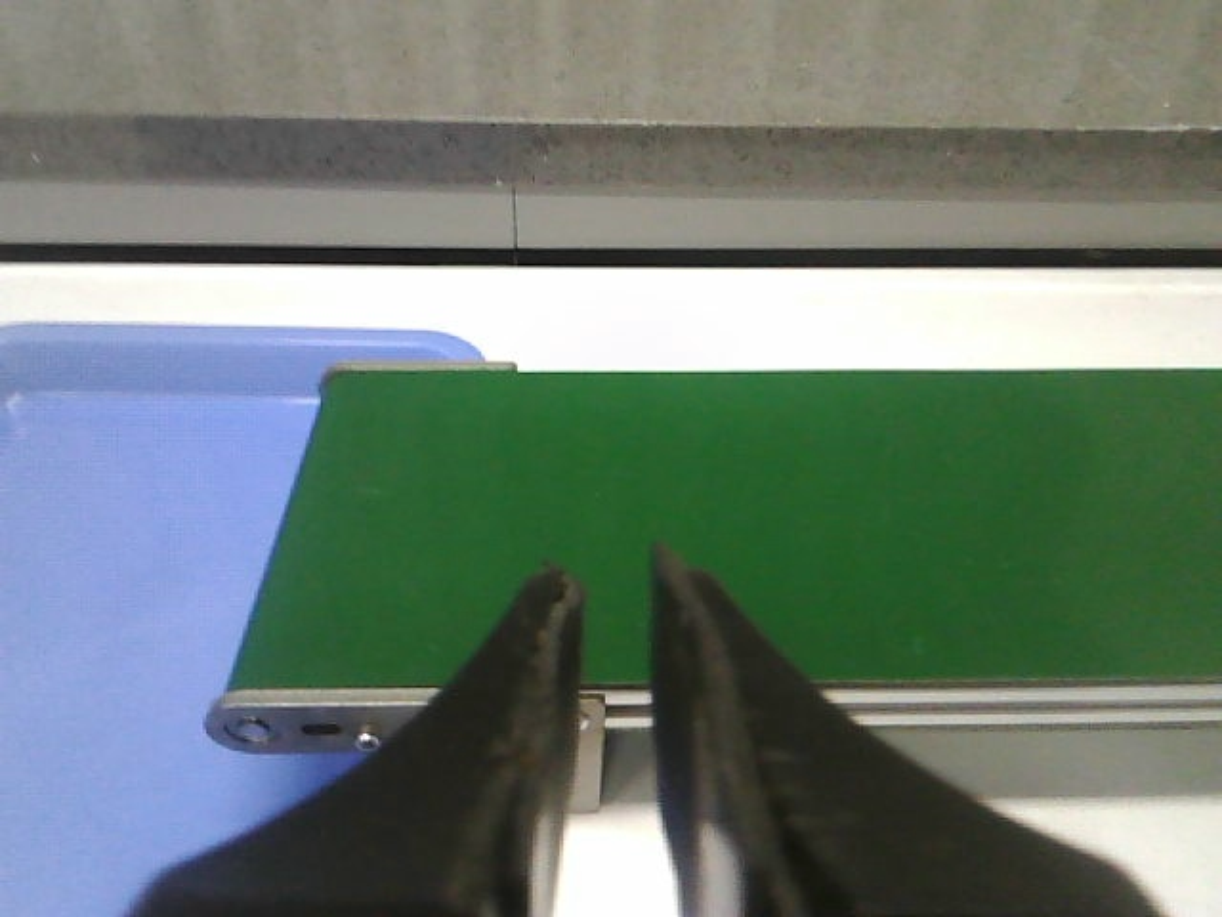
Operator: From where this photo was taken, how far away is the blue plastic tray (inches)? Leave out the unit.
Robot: 16.7
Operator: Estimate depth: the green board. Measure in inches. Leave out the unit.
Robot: 12.8
